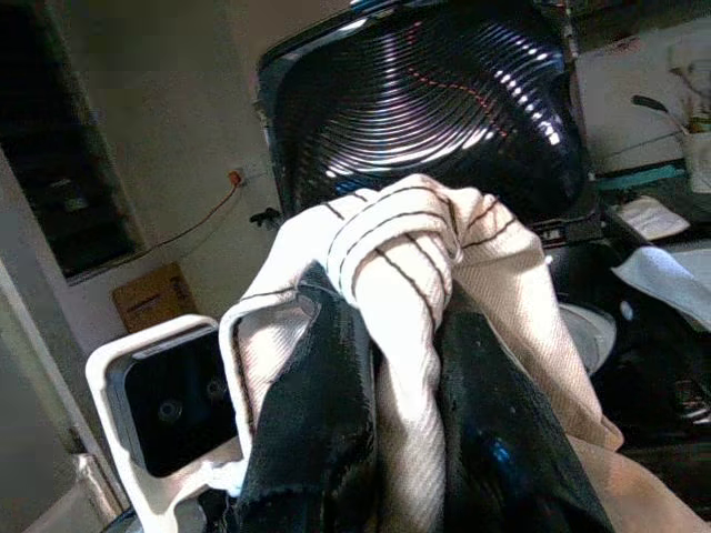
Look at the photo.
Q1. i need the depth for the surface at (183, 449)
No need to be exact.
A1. Roughly 15 cm.

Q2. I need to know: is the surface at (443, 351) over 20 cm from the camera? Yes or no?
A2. No.

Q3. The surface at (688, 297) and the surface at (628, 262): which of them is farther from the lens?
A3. The surface at (628, 262).

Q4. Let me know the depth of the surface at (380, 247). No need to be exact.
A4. Roughly 7 cm.

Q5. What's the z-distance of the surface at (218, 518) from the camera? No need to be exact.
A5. Roughly 14 cm.

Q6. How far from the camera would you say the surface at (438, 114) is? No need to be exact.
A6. Roughly 64 cm.

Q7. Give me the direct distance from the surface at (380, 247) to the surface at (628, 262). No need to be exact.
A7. Roughly 56 cm.

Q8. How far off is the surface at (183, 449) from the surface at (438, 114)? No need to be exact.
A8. Roughly 59 cm.

